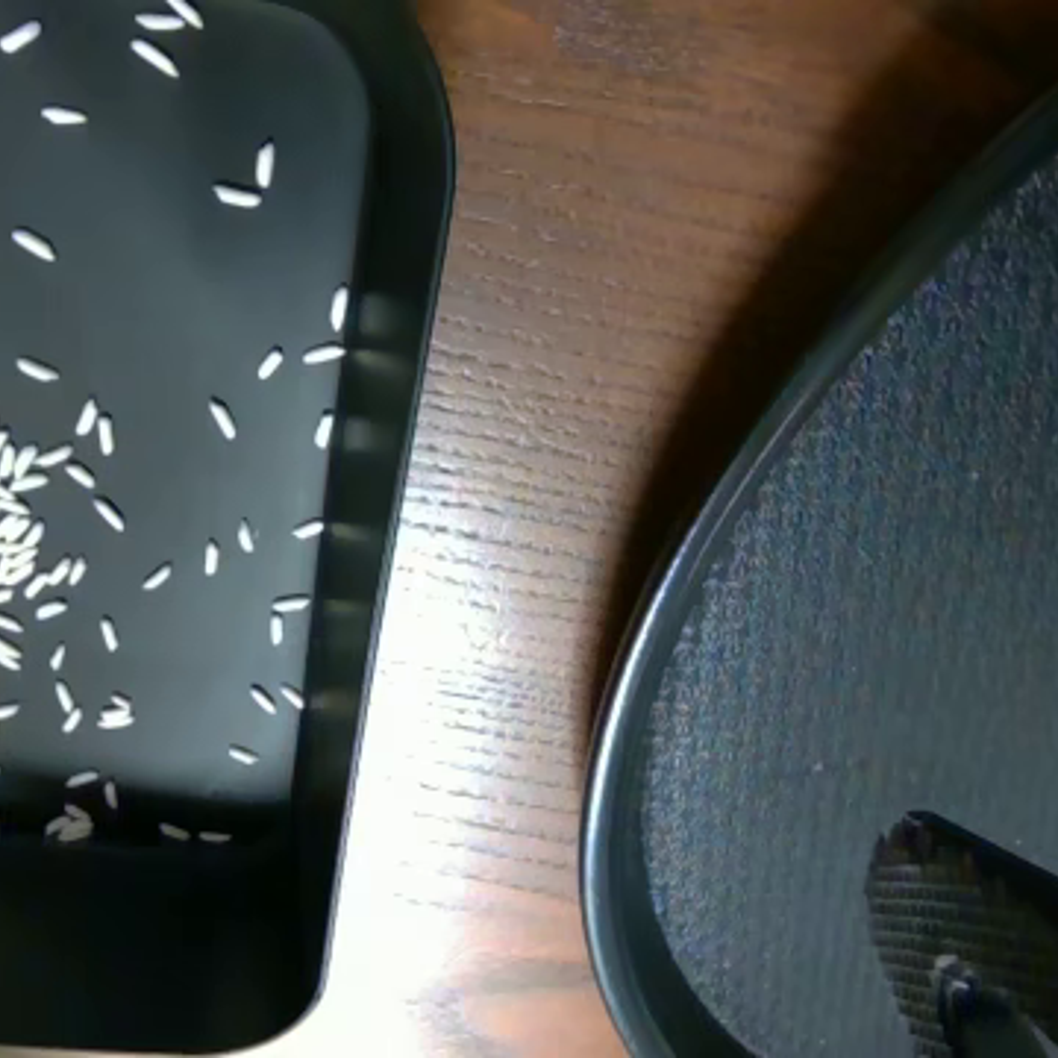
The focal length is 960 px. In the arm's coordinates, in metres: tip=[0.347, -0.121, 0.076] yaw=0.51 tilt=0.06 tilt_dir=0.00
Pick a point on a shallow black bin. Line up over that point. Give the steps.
Shallow black bin: pixel (145, 936)
Going straight down, the gripper lands at: (399, 549)
Offset right in the picture ≈ -0.052 m
Offset up in the picture ≈ -0.088 m
Picture right, in the arm's axes = (cos(yaw), sin(yaw)) = (cos(0.51), sin(0.51)) = (0.873, 0.488)
Picture up, in the arm's axes = (-sin(yaw), cos(yaw)) = (-0.488, 0.873)
Move = offset right * picture right + offset up * picture up = -0.052 * (0.873, 0.488) + (-0.088) * (-0.488, 0.873) = (-0.002, -0.102) m
Goal = tip + move = (0.347, -0.121) + (-0.002, -0.102) = (0.345, -0.223) m
Distance to move = sqrt((-0.002)^2 + (-0.102)^2) = 0.102 m
Lined up before the move (within 0.02 m)? 0.102 >= 0.02, so no
